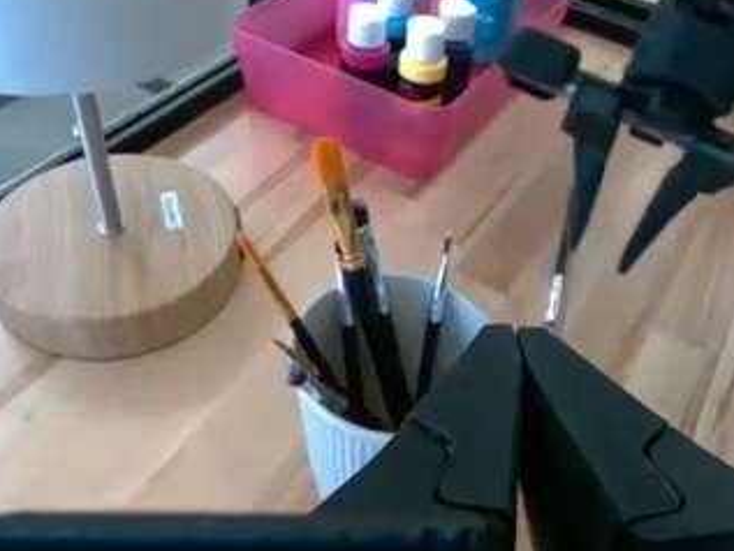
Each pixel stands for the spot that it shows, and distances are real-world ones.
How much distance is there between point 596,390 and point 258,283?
39.6 cm

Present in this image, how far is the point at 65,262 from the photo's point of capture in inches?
16.69

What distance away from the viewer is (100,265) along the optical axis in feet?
1.39

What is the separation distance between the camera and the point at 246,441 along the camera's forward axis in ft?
1.28

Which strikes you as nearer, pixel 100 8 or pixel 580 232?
pixel 100 8

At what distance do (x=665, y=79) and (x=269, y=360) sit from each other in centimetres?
25.8

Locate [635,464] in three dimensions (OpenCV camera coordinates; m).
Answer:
(0.024, 0.017, 0.065)

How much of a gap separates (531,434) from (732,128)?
0.64 meters

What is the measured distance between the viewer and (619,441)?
69 mm

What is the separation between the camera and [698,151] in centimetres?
37.9

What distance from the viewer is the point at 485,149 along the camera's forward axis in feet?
1.90

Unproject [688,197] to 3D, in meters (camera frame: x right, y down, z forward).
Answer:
(0.176, -0.042, 0.391)

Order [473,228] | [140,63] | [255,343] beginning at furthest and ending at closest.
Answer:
[473,228]
[255,343]
[140,63]

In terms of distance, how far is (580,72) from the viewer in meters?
0.40

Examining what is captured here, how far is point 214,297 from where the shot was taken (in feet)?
1.43

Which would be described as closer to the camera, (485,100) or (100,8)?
(100,8)

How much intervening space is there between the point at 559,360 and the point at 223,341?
361 mm

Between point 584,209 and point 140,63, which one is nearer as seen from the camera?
point 140,63

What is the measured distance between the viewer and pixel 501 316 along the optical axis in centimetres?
45.8

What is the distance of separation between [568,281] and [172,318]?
0.24m

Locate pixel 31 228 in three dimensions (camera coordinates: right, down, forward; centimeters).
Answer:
(-18.7, -2.7, 44.0)

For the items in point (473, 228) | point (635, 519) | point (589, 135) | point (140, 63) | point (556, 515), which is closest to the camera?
point (635, 519)

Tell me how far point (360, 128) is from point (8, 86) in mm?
284
